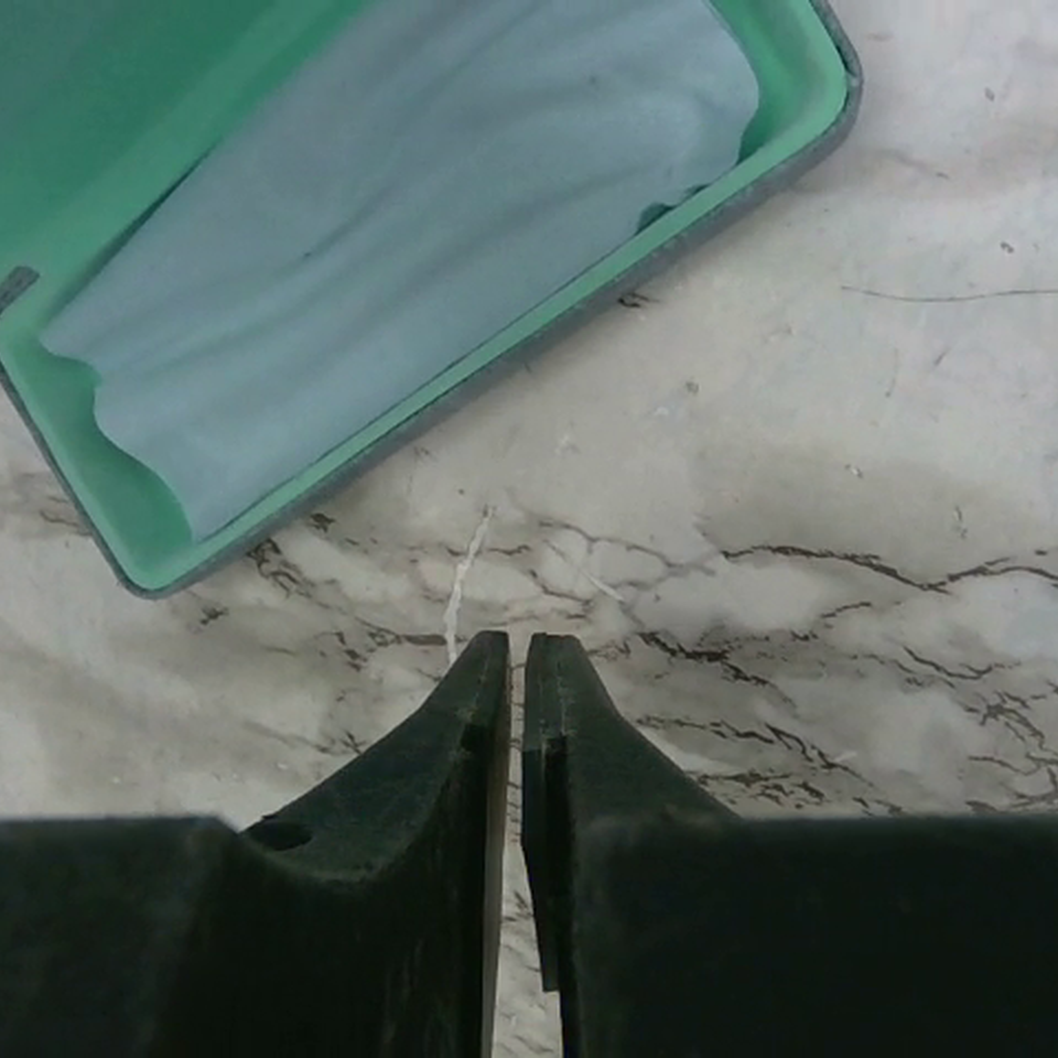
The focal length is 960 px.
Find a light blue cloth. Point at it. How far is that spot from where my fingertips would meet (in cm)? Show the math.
Where the fingertips would meet: pixel (522, 653), depth ≈ 14.9 cm
Light blue cloth: pixel (466, 153), depth ≈ 16.0 cm
Ahead = object depth − fingertip depth = 16.0 − 14.9 = 1.1 cm
Right of the fingertips ≈ -1.0 cm
Down from the fingertips ≈ -8.3 cm
Total distance = √(ahead² + right² + down²) = √(1.1² + (-1.0)² + (-8.3)²) = 8.4 cm
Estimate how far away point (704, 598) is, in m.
0.17
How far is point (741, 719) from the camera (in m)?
0.17
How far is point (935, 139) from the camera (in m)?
0.15
